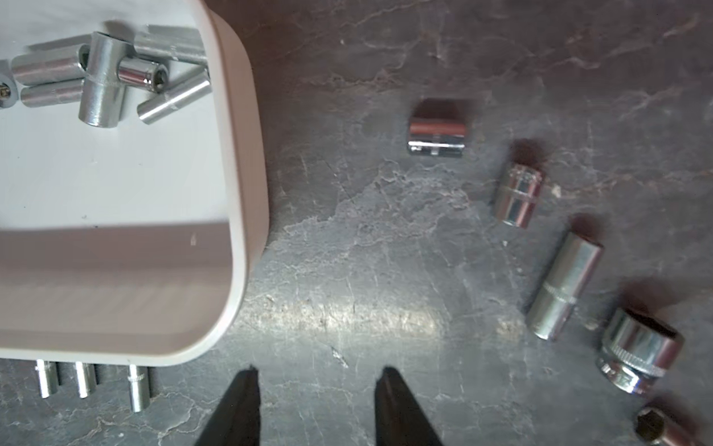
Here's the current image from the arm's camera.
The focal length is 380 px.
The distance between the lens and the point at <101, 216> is 221 millimeters.
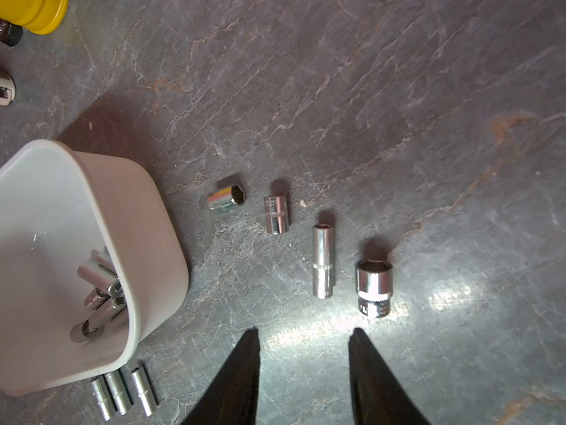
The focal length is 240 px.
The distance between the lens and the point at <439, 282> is 150 millimeters.
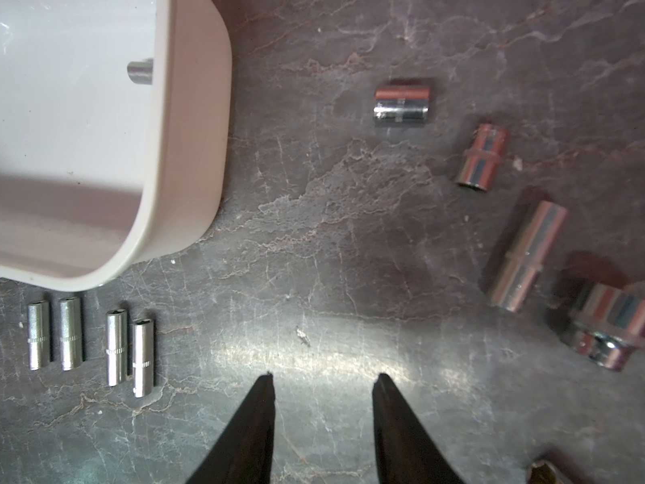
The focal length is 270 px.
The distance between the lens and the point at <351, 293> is 153 millimeters.
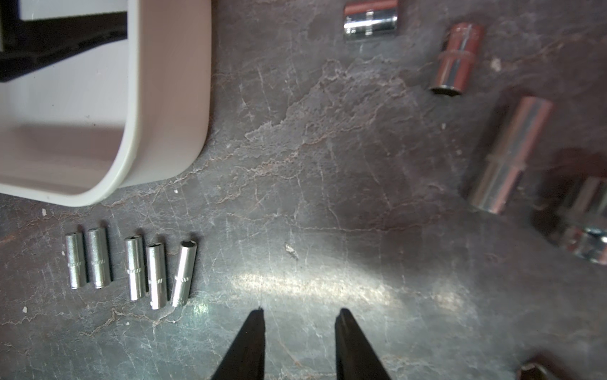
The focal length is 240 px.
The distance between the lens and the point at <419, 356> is 137 millimeters.
